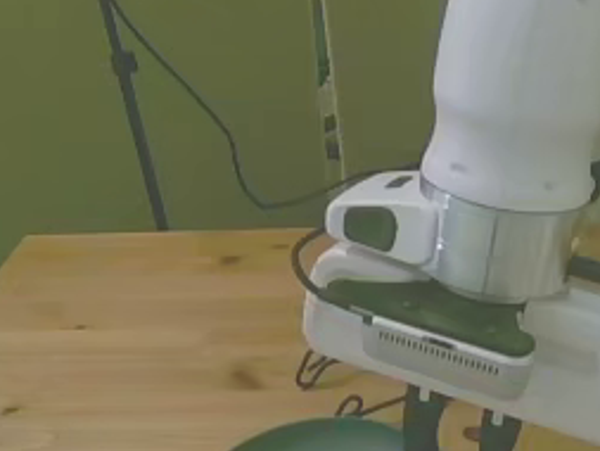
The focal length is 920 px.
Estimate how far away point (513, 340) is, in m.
0.48
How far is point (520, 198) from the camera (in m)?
0.43
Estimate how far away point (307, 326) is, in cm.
52.6
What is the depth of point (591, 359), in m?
0.47
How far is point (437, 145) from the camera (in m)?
0.45
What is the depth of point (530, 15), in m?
0.40
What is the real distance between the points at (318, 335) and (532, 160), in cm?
17.3
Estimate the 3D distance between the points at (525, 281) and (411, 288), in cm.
7.3
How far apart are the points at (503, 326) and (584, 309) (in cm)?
4.6
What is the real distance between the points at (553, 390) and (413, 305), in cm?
8.8
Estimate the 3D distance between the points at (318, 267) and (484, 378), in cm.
10.9
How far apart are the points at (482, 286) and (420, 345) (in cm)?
6.9
